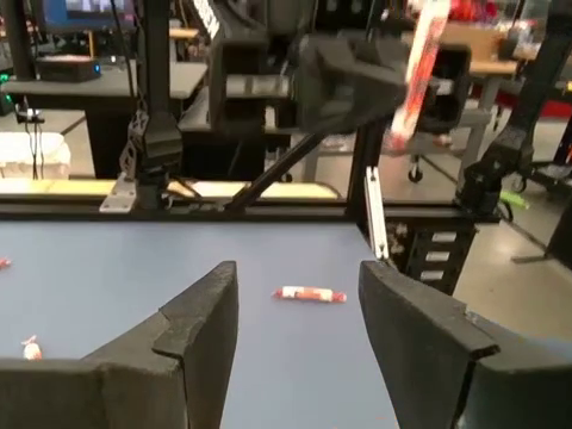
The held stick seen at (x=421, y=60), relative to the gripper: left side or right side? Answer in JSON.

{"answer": "right"}

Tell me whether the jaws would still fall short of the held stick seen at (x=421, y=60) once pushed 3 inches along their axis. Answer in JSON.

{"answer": true}

